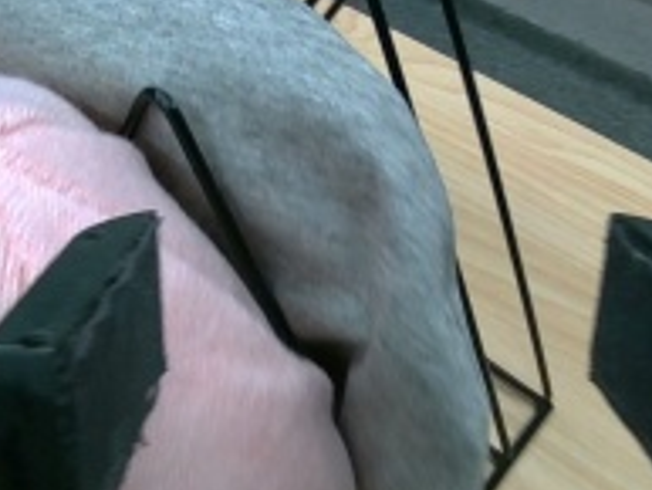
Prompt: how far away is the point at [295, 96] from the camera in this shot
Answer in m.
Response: 0.133 m

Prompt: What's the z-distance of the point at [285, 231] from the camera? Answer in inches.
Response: 5.6 in

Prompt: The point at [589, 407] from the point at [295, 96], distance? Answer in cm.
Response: 22.6 cm

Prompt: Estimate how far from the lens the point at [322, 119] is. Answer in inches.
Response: 5.2 in

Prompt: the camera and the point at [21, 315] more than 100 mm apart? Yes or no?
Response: no

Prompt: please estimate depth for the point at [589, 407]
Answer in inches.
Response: 12.0 in

